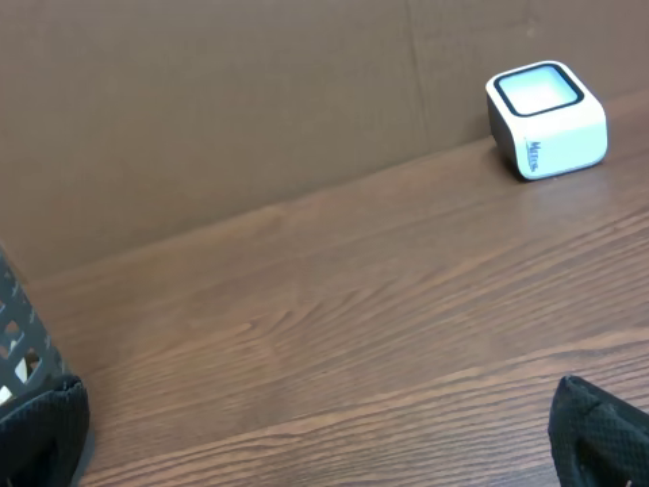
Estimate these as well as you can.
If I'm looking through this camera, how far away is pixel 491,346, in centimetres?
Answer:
30.4 centimetres
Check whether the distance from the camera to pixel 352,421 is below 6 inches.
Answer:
no
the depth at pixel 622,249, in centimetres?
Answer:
34.8 centimetres
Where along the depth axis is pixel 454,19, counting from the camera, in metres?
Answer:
0.544 metres
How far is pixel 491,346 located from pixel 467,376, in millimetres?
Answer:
30 millimetres
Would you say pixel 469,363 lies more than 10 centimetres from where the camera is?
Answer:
yes
